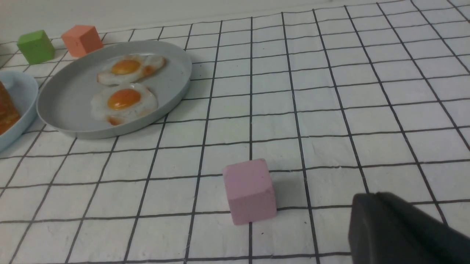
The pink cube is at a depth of 24.3 cm.
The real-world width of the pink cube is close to 3.5 cm.
